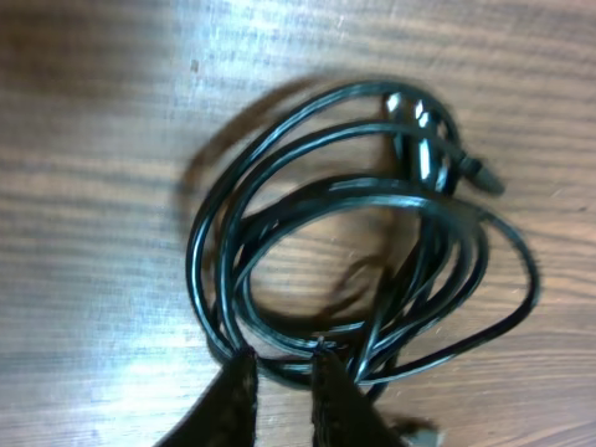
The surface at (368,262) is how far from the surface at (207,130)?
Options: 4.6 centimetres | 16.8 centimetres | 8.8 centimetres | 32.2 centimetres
8.8 centimetres
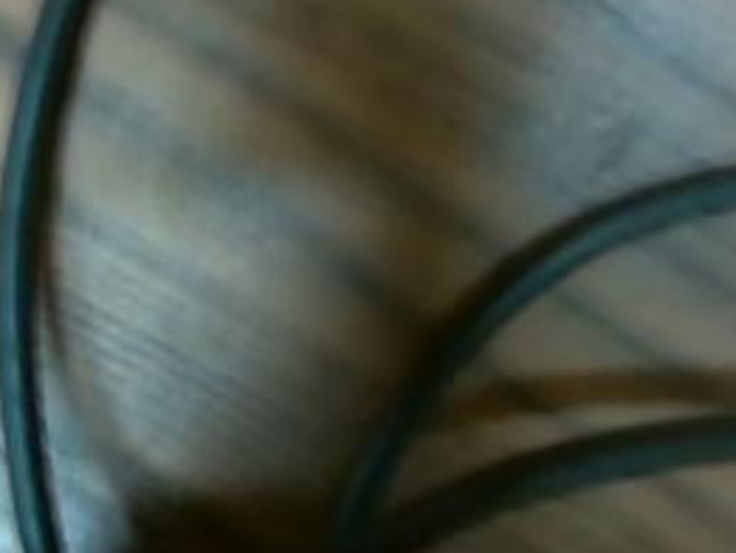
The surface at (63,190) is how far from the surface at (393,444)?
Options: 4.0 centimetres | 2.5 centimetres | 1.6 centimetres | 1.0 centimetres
4.0 centimetres
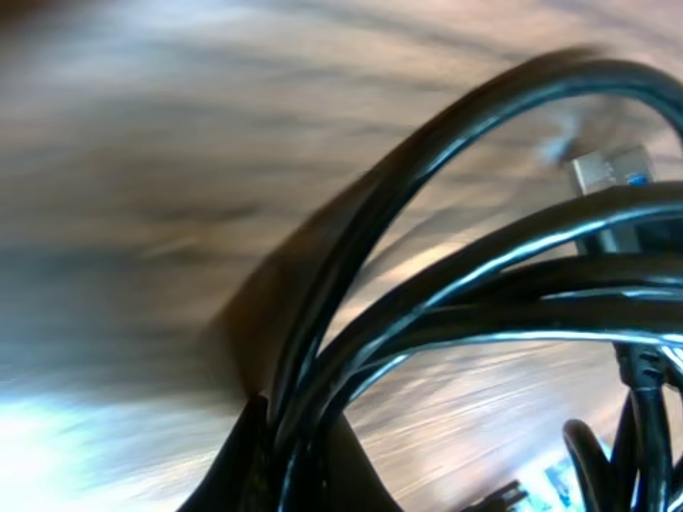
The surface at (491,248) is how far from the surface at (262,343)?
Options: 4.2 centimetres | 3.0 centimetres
4.2 centimetres
